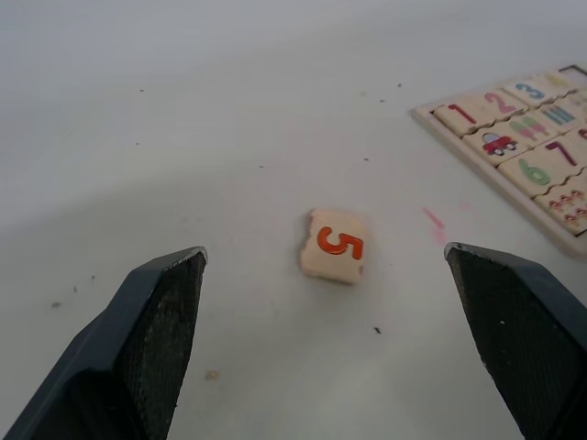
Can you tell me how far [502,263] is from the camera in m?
0.078

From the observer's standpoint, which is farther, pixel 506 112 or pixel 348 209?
pixel 506 112

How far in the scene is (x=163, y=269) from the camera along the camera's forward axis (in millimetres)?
76

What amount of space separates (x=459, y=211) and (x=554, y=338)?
14.0cm

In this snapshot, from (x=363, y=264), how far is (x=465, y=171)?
0.099 metres

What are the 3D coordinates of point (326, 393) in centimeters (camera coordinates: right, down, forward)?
(1.2, 6.3, 12.9)

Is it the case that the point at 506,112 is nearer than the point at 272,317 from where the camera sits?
No

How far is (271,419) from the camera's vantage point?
0.118m

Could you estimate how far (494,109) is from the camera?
24.7 cm

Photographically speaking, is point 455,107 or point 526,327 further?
point 455,107

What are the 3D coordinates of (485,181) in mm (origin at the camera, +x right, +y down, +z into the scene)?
(112, -22, 209)

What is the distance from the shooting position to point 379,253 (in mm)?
170

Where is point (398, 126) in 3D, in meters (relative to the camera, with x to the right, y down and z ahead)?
(0.067, -0.059, 0.229)

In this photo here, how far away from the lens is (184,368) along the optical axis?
8.4 centimetres

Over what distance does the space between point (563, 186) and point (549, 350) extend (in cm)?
18.9

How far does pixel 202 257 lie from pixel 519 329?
78 millimetres

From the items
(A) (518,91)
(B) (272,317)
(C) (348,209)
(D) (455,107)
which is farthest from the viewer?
(A) (518,91)

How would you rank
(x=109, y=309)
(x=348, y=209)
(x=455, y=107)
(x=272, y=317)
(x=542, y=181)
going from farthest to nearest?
(x=455, y=107)
(x=542, y=181)
(x=348, y=209)
(x=272, y=317)
(x=109, y=309)

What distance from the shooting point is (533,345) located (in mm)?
68

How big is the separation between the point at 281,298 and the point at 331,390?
0.040 meters

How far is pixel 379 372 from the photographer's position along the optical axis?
0.135 metres

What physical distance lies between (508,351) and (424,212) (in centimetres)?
12.1

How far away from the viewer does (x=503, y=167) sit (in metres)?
0.211
